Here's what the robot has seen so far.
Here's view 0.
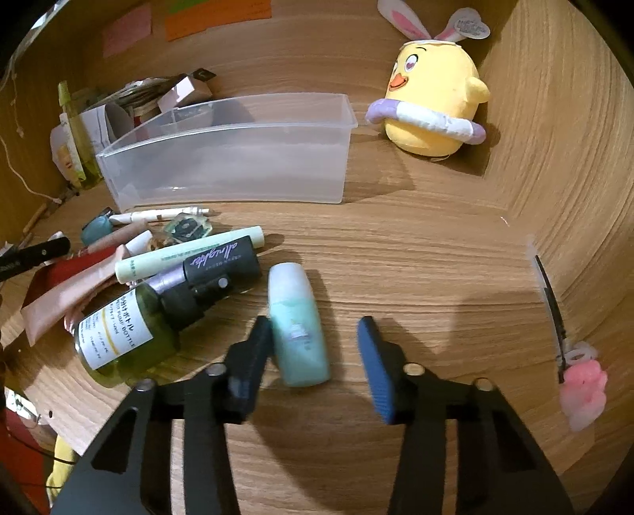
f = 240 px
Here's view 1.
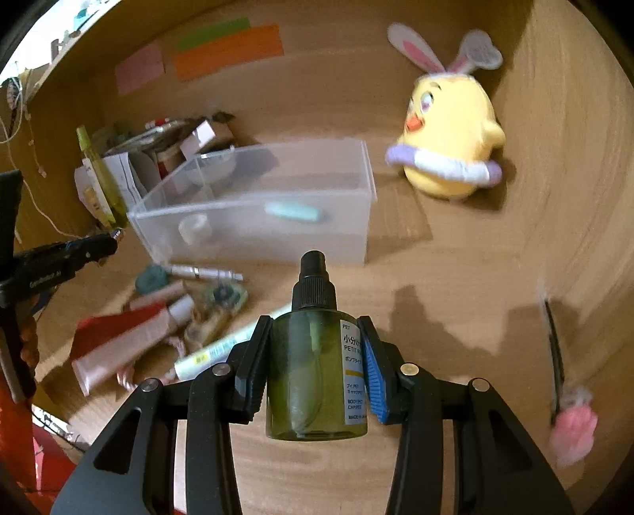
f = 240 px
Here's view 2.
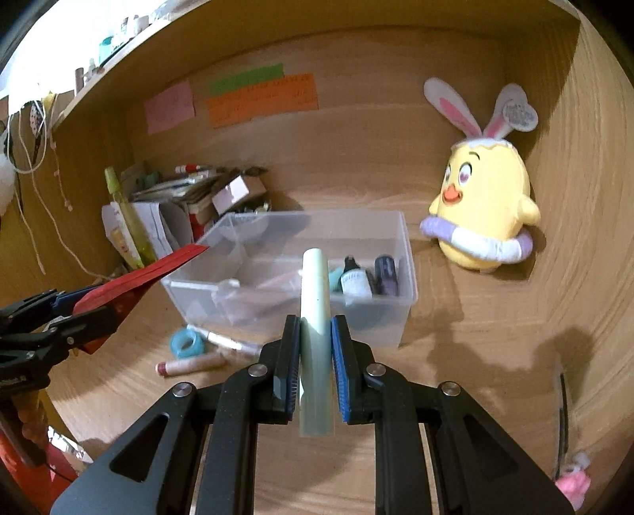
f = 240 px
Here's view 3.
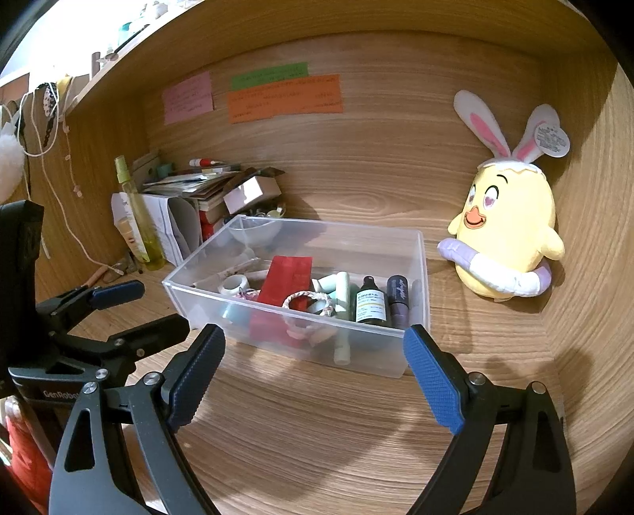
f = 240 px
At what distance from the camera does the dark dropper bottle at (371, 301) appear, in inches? The camera is 9.0 inches from the dark dropper bottle at (371, 301).
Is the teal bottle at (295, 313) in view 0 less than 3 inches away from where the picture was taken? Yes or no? no
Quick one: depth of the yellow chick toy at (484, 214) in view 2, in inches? About 8.8 inches.
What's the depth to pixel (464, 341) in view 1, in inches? Estimated at 6.2 inches.
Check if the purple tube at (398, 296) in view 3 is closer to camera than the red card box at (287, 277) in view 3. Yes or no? yes
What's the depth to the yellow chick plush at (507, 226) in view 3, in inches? Roughly 7.8 inches from the viewpoint.
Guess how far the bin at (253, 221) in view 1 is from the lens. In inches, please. I'd say 8.1 inches.
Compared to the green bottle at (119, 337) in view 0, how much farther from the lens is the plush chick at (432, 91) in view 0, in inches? Just about 4.8 inches.
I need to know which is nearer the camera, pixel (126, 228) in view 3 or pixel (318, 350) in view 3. Pixel (318, 350) in view 3 is nearer.
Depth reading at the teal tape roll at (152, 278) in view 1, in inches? Roughly 8.9 inches from the viewpoint.
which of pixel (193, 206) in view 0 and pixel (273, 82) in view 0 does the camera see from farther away The farther one is pixel (273, 82) in view 0.
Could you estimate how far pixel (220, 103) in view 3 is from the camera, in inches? Its depth is about 14.2 inches.
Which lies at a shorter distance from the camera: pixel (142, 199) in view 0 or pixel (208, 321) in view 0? Pixel (208, 321) in view 0, by the look of it.
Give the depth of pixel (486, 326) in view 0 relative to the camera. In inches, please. Around 4.9 inches.
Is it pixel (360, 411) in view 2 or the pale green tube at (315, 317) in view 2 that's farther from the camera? The pale green tube at (315, 317) in view 2, it's more distant.
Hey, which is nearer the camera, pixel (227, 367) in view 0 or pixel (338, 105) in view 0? Pixel (227, 367) in view 0 is closer.
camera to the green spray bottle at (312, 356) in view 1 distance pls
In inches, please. I'd estimate 3.3 inches.
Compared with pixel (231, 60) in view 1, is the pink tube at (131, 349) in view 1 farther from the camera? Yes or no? no
